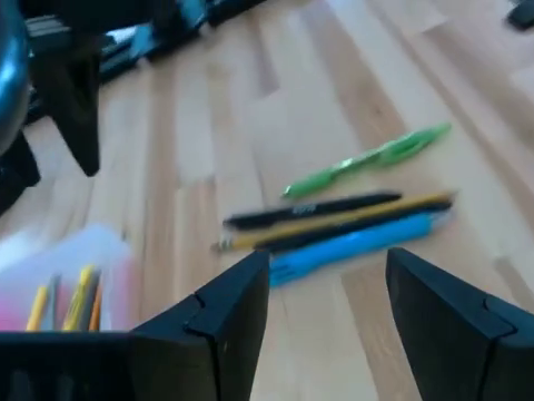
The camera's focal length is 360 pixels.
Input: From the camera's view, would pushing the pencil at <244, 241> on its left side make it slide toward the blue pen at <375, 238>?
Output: yes
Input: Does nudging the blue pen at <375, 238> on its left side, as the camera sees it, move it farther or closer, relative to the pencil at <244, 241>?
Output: farther
